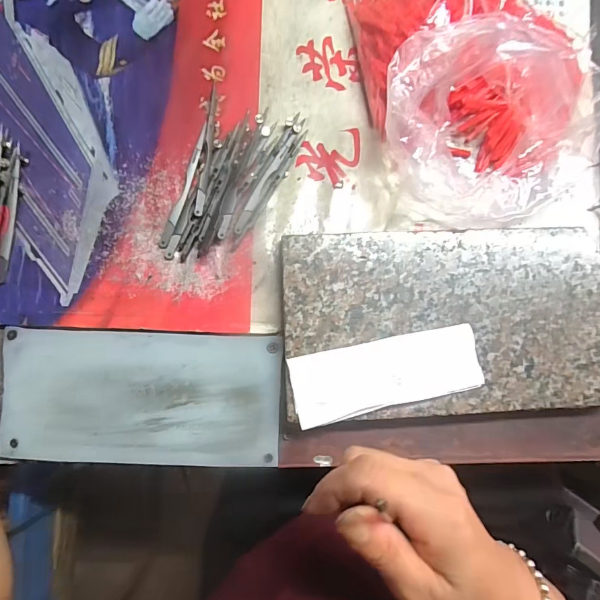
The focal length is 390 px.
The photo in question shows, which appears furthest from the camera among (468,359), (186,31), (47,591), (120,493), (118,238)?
(120,493)

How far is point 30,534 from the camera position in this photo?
37.6 centimetres

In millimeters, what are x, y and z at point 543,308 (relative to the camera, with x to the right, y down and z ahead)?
(175, 8, 281)

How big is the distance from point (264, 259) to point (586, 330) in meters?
0.240

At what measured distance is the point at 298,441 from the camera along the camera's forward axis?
0.277 meters

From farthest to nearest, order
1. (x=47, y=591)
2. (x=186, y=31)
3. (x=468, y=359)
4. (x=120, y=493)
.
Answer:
(x=120, y=493) > (x=47, y=591) > (x=186, y=31) > (x=468, y=359)

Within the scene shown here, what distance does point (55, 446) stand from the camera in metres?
0.263

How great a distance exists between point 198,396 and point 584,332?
282 millimetres

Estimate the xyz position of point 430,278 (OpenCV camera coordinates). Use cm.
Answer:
(9.3, -1.4, 28.1)

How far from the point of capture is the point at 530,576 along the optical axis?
0.213 metres

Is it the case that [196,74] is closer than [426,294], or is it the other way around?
[426,294]

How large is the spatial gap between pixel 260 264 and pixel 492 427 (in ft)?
0.709

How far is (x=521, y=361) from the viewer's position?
27.3 centimetres

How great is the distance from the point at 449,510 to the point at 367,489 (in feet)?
0.123

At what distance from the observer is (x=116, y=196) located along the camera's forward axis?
0.303 meters

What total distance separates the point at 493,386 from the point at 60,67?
41.1 cm

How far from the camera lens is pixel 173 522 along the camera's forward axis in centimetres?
80.0

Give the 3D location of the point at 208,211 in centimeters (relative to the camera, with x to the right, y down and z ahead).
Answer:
(-6.9, -6.5, 29.6)

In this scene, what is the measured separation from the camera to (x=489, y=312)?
27.9cm

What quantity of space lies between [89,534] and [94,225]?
0.728 m

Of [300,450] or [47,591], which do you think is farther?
[47,591]

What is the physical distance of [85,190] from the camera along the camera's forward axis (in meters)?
0.305

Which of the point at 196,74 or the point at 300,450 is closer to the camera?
the point at 300,450
